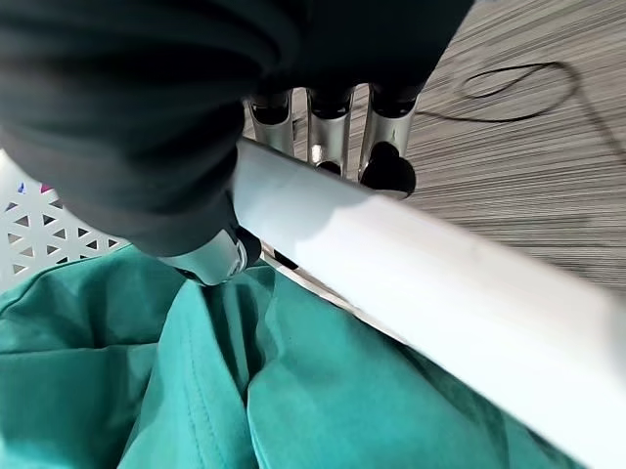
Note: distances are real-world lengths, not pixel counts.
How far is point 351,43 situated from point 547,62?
91.8cm

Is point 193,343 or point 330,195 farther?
point 193,343

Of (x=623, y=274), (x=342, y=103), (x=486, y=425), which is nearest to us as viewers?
(x=486, y=425)

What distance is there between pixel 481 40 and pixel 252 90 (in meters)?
1.06

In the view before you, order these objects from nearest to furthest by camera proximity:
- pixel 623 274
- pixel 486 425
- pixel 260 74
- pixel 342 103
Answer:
pixel 260 74 < pixel 486 425 < pixel 342 103 < pixel 623 274

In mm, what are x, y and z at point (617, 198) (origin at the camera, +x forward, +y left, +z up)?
(532, -556, 85)

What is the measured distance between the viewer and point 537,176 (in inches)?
25.14

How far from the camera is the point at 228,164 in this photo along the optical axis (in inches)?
2.78

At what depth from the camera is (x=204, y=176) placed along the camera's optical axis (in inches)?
2.46

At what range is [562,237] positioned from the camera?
0.57 meters

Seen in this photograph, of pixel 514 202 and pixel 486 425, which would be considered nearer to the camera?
pixel 486 425

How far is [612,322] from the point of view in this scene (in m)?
0.05

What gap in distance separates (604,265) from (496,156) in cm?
31.4

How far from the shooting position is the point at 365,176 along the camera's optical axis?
0.389ft

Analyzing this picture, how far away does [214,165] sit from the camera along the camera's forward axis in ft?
0.21

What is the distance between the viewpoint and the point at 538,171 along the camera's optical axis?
640mm

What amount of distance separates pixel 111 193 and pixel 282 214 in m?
0.04

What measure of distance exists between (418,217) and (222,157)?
44 mm

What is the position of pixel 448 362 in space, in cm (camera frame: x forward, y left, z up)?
(6.2, -3.0, -2.3)

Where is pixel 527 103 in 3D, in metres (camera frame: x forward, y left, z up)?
(0.698, -0.518, 0.327)

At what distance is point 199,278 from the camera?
0.314 ft

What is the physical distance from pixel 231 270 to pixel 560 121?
2.712ft

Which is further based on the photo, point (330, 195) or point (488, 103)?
point (488, 103)
